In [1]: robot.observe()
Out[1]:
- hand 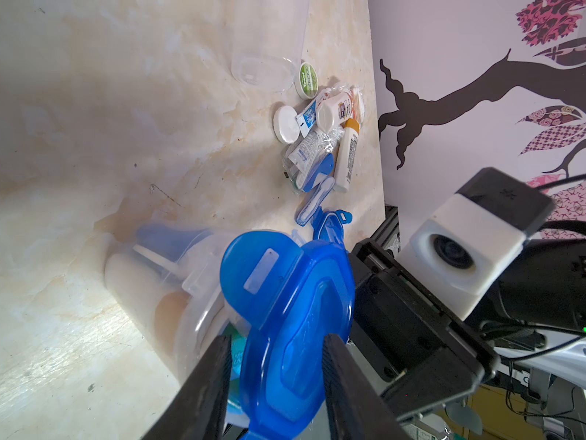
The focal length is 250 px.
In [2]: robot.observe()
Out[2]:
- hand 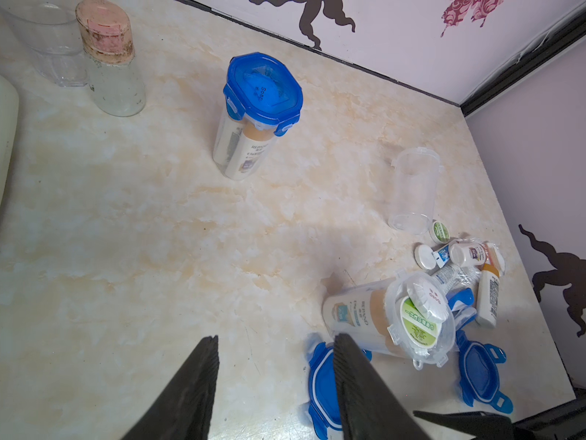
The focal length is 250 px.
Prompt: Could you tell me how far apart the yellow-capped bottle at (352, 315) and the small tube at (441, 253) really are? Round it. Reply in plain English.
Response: I get 29 centimeters.

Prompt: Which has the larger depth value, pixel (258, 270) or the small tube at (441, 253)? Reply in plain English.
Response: The small tube at (441, 253) is more distant.

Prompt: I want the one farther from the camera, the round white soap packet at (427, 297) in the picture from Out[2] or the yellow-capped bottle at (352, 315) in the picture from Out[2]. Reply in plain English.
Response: The yellow-capped bottle, it's more distant.

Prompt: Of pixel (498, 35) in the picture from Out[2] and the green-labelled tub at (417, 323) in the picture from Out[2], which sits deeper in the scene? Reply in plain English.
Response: Pixel (498, 35) in the picture from Out[2] is further.

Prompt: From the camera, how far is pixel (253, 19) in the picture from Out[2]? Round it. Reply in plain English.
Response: I'd estimate 52 centimeters.

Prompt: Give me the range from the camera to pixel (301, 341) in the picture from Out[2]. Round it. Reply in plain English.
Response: 34 centimeters.

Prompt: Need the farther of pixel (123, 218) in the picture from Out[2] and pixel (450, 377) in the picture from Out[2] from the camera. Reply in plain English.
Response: It would be pixel (450, 377) in the picture from Out[2].

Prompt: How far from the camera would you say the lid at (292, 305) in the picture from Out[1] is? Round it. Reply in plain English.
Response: It's 10 centimeters away.

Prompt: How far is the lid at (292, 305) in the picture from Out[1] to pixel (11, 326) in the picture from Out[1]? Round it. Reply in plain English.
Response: Roughly 18 centimeters in a straight line.

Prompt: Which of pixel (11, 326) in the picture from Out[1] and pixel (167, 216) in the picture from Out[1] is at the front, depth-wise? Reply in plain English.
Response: Pixel (11, 326) in the picture from Out[1] is the nearer one.

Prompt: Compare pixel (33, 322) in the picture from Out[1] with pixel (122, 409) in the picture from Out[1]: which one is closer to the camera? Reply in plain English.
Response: Closer: pixel (33, 322) in the picture from Out[1]

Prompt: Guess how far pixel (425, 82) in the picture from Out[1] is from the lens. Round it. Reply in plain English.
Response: About 58 centimeters.

